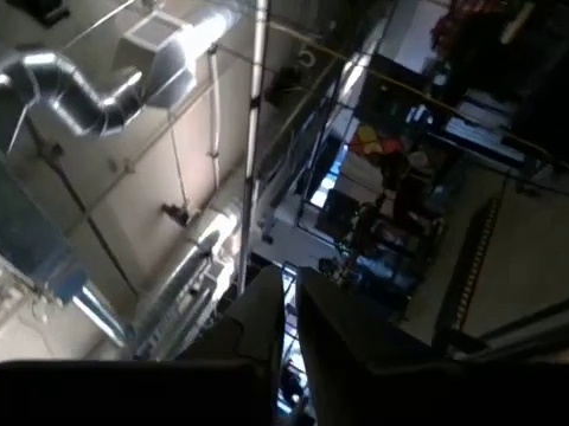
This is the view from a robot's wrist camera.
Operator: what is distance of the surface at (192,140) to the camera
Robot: The depth is 3.58 meters.
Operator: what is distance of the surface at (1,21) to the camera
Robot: The depth is 1.90 meters.
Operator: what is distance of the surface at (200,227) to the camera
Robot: The depth is 4.42 meters.
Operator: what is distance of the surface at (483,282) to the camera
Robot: The depth is 3.13 meters.
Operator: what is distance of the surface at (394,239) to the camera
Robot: The depth is 4.79 meters.
